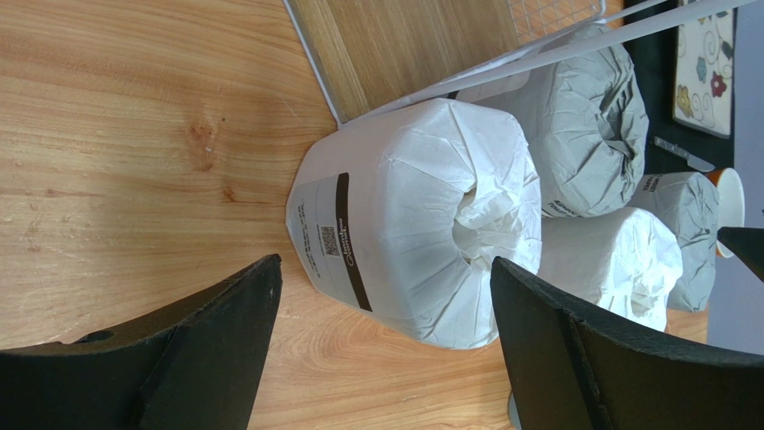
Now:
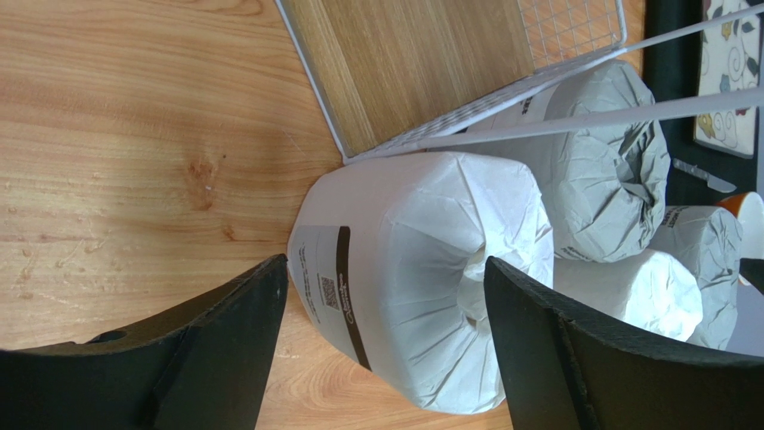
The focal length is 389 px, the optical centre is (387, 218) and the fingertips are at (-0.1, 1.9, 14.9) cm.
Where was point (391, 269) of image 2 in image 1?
[390, 203]
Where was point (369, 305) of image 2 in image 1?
[369, 241]
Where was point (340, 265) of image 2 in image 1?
[340, 210]
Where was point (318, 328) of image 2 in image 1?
[317, 284]
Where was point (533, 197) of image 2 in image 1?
[520, 144]
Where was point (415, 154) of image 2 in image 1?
[407, 107]
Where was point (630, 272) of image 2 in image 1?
[613, 226]
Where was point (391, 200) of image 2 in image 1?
[388, 140]
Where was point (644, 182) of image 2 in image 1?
[624, 138]
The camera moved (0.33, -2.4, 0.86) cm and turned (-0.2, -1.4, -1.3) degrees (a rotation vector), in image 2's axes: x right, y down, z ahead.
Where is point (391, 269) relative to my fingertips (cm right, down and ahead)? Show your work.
Match in image 1: (390, 203)
Lens distortion: small
Without the rotation = (390, 203) rotated by (0.2, 1.4, 1.3) degrees = (400, 202)
Disparity in y = 202 - 269 = -67 px
Pixels from centre = 202 - 218 = -16 px
Depth = (focal length * move down - pixels from centre * move ahead) / disparity = (389 * (-2.4) - (-16) * 0.86) / (-67) = (-933.6 - (-13.76)) / (-67) = -919.84 / (-67) = 13.7 cm
Right of the camera = (x - centre x) * depth / focal length = (391 - 387) * 13.7 / 389 = 0.1 cm
Down from the camera = (y - centre y) * depth / focal length = (269 - 218) * 13.7 / 389 = 1.8 cm
From the fingertips = (right, down, depth) - fingertips = (0.1, 1.8, 13.7) - (-0.1, 1.9, 14.9) = (0.2, -0.1, -1.2) cm
Is that point where the fingertips would close? yes
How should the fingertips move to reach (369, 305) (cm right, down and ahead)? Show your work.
Match in image 1: (369, 241)
Lens distortion: small
Without the rotation = (369, 241) rotated by (0.2, 1.4, 1.3) degrees = (378, 239)
Disparity in y = 239 - 305 = -66 px
Pixels from centre = 239 - 218 = 21 px
Depth = (focal length * move down - pixels from centre * move ahead) / disparity = (389 * (-2.4) - 21 * 0.86) / (-66) = (-933.6 - 18.06) / (-66) = -951.66 / (-66) = 14.4 cm
Right of the camera = (x - centre x) * depth / focal length = (369 - 387) * 14.4 / 389 = -0.7 cm
Down from the camera = (y - centre y) * depth / focal length = (305 - 218) * 14.4 / 389 = 3.2 cm
From the fingertips = (right, down, depth) - fingertips = (-0.7, 3.2, 14.4) - (-0.1, 1.9, 14.9) = (-0.6, 1.3, -0.5) cm
Is that point where the fingertips would close? yes
